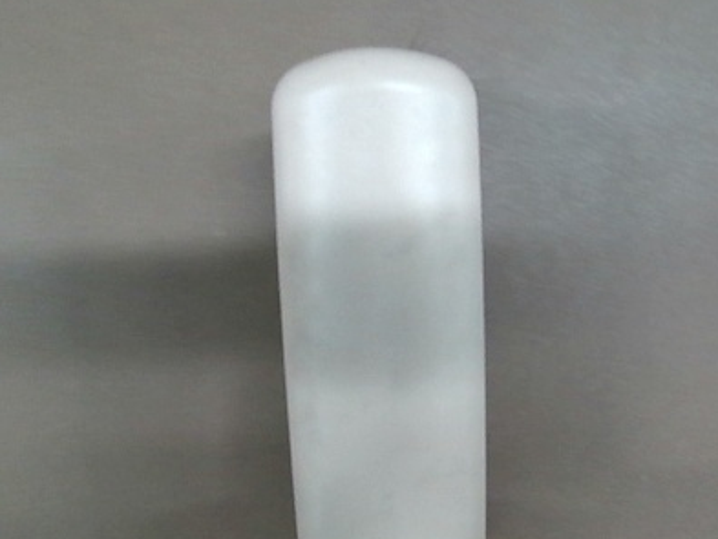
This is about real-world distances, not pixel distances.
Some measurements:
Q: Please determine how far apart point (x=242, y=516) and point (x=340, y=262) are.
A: 100 mm.
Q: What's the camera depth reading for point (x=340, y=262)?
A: 124 mm.
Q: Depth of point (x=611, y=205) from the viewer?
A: 173 mm.
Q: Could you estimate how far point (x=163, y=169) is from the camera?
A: 187 mm.
